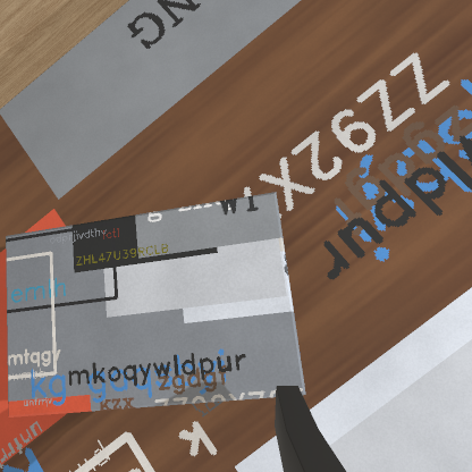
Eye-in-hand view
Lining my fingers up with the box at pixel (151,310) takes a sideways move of 0.7cm right.
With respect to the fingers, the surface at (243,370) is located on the right.
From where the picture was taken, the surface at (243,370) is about 14.7cm away.
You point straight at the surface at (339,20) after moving 9.0cm right and 11.2cm up.
